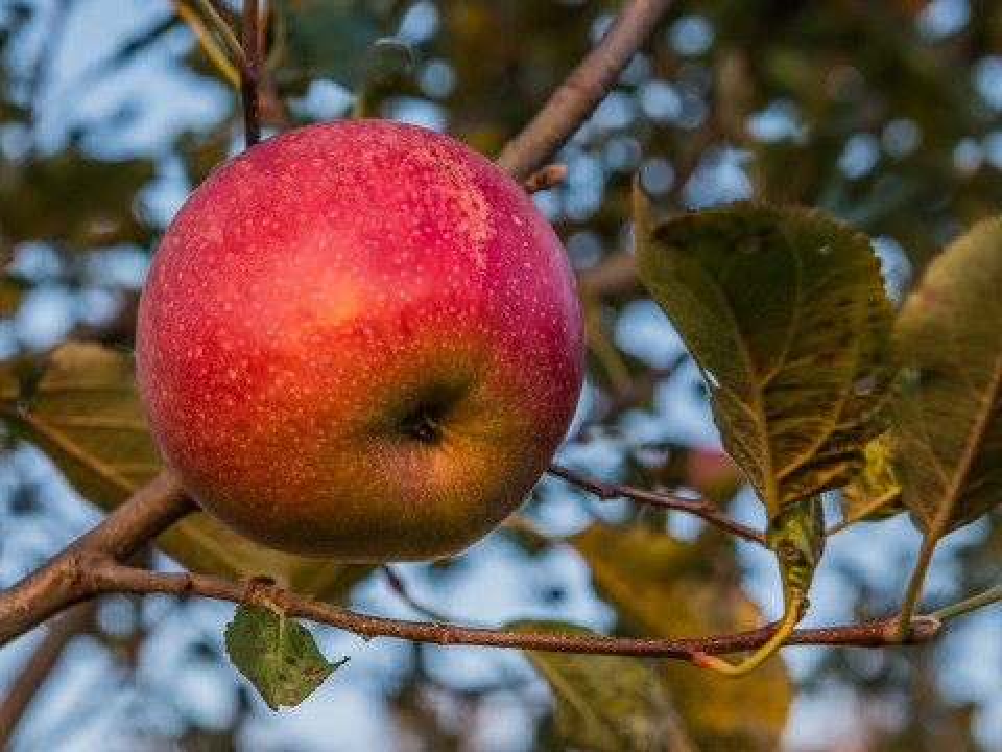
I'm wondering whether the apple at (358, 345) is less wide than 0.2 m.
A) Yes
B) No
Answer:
A
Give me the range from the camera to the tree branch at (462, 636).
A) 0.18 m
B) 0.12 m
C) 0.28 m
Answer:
C
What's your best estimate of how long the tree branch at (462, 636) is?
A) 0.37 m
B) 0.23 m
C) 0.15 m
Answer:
C
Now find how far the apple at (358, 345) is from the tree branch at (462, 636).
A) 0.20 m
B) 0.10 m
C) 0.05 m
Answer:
C
